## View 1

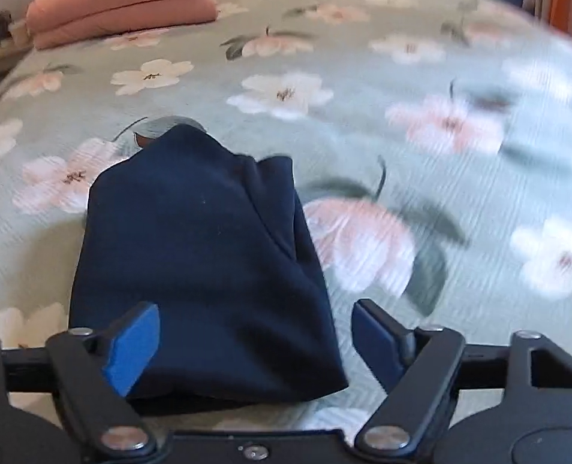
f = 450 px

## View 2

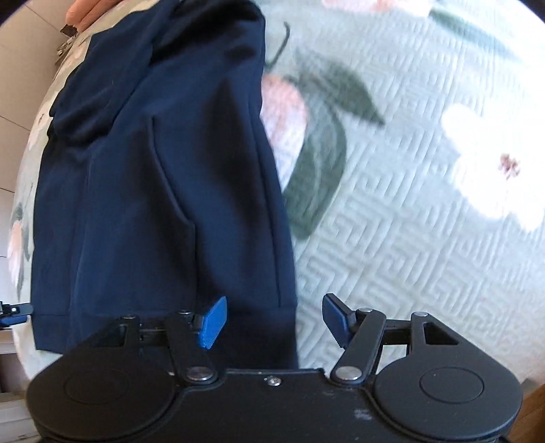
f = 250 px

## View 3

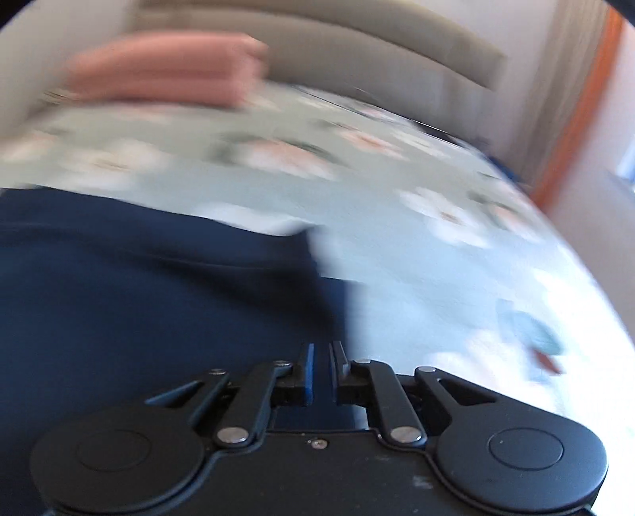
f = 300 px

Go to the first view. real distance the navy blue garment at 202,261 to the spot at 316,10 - 1.16 m.
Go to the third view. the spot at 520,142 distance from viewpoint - 1.45 m.
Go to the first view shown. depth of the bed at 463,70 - 0.90 m.
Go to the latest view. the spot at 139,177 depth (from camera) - 0.34 m.
